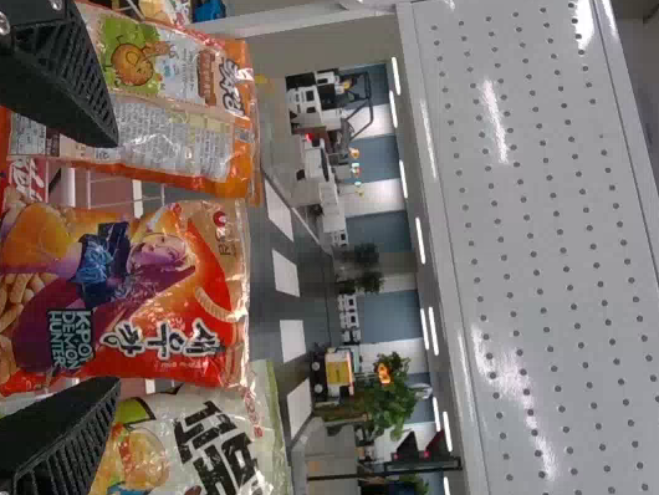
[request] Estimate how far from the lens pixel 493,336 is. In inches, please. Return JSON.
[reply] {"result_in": 16.2}
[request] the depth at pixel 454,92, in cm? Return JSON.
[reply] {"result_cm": 45.3}
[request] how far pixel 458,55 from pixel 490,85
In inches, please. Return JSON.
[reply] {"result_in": 1.6}
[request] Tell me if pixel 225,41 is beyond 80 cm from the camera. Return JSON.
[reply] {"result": false}
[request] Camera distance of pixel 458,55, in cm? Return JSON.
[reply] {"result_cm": 45.9}
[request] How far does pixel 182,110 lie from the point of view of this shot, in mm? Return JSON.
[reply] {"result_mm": 424}
